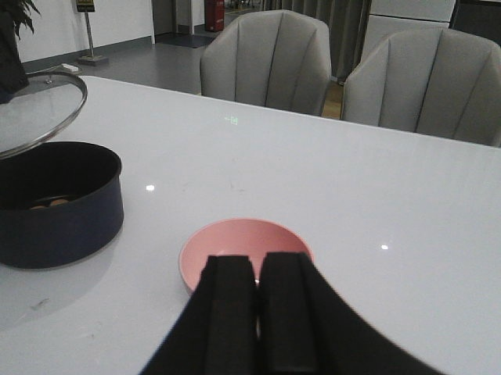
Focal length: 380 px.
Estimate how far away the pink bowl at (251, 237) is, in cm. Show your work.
Physical span ≈ 13.1 cm
Edge pixels: (179, 259), (302, 240)
Span in the image = √((302 - 179)² + (259 - 240)²) = 124 px
Depth = focal length × physical span / span in the image = 380 × 13.1 / 124 = 40.1 cm
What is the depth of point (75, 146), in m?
0.54
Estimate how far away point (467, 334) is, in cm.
38.6
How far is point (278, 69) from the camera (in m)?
1.36
